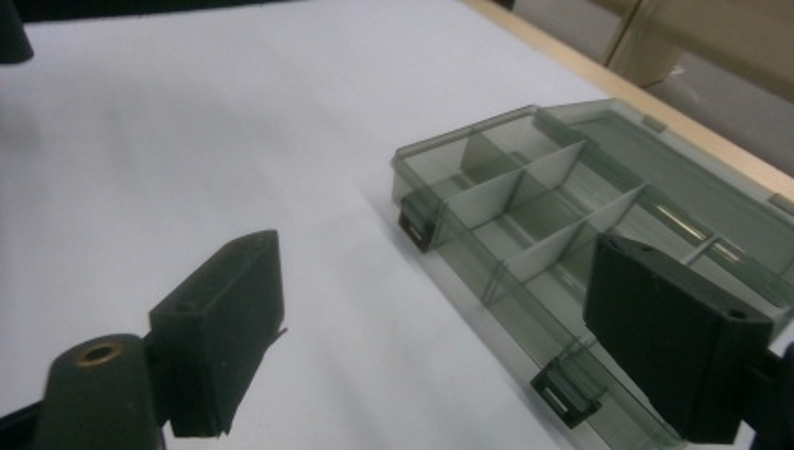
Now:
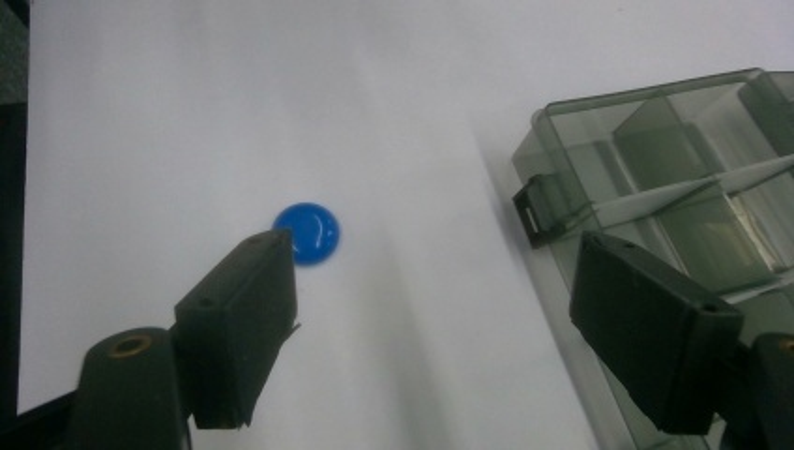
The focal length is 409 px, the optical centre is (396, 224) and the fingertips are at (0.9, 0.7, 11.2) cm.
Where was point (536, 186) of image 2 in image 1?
[406, 204]
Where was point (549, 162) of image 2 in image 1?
[409, 185]
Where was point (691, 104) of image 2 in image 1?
[505, 136]
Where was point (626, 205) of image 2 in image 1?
[474, 201]
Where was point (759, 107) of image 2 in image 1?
[547, 129]
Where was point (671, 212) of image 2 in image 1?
[518, 208]
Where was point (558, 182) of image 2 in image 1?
[418, 195]
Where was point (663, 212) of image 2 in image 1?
[511, 208]
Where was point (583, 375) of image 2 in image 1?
[486, 331]
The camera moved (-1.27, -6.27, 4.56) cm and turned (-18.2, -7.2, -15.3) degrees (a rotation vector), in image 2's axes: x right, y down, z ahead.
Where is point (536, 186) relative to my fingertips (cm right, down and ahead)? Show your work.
In image 1: (406, 204)
Lens distortion: small
Without the rotation = (406, 204) rotated by (18.2, 7.2, 15.3) degrees = (484, 78)
Disparity in y = 78 − 186 = -108 px
Pixels from centre = 78 − 224 = -146 px
Depth = (focal length × move down − pixels from centre × move ahead) ÷ disparity = (409 × (-6.27) − (-146) × 4.56) ÷ (-108) = (-2564.43 − (-665.76)) ÷ (-108) = -1898.67 ÷ (-108) = 17.6 cm
Right of the camera = (x − centre x) × depth ÷ focal length = (536 − 396) × 17.6 ÷ 409 = 6.0 cm
Down from the camera = (y − centre y) × depth ÷ focal length = (186 − 224) × 17.6 ÷ 409 = -1.6 cm
Offset = (right, down, depth) − fingertips = (6.0, -1.6, 17.6) − (0.9, 0.7, 11.2) = (5.1, -2.3, 6.4) cm
Would closing now pinch that exact spot? no
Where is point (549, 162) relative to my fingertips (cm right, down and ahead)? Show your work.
In image 1: (409, 185)
Lens distortion: small
Without the rotation = (409, 185) rotated by (18.2, 7.2, 15.3) degrees = (494, 58)
Disparity in y = 58 − 162 = -104 px
Pixels from centre = 58 − 224 = -166 px
Depth = (focal length × move down − pixels from centre × move ahead) ÷ disparity = (409 × (-6.27) − (-166) × 4.56) ÷ (-104) = (-2564.43 − (-756.96)) ÷ (-104) = -1807.47 ÷ (-104) = 17.4 cm
Right of the camera = (x − centre x) × depth ÷ focal length = (549 − 396) × 17.4 ÷ 409 = 6.5 cm
Down from the camera = (y − centre y) × depth ÷ focal length = (162 − 224) × 17.4 ÷ 409 = -2.6 cm
Offset = (right, down, depth) − fingertips = (6.5, -2.6, 17.4) − (0.9, 0.7, 11.2) = (5.6, -3.3, 6.2) cm
Would closing now pinch that exact spot? no
